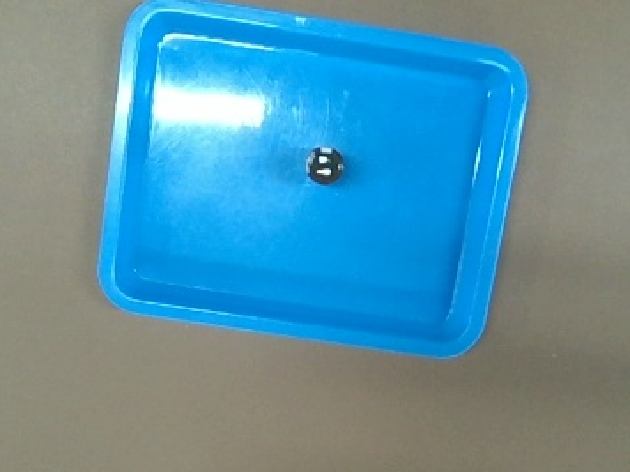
Point to the blue tray, then give the depth in cm. Answer "N/A" if you can't see it.
Answer: (172, 237), 60.5 cm
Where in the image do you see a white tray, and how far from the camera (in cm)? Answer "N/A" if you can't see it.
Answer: N/A
What's the range from the camera to pixel (23, 340)?
Answer: 61.3 cm
What is the Euclidean distance between pixel (363, 327) and pixel (206, 253)?
Answer: 15.3 cm
